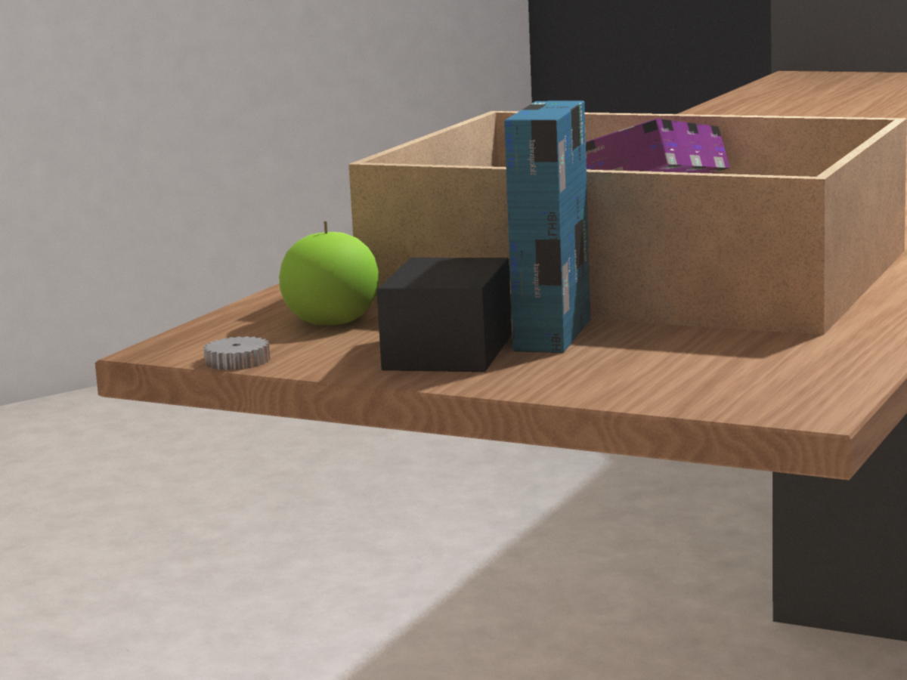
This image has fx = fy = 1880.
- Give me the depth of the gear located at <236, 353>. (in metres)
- about 1.41 m
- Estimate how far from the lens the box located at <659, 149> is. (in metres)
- about 1.55 m
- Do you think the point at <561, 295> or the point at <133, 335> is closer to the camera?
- the point at <561, 295>
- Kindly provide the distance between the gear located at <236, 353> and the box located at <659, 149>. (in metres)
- about 0.40 m
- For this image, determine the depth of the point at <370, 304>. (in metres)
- about 1.52 m
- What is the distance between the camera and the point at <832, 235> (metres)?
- about 1.44 m
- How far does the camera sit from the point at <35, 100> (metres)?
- about 4.58 m
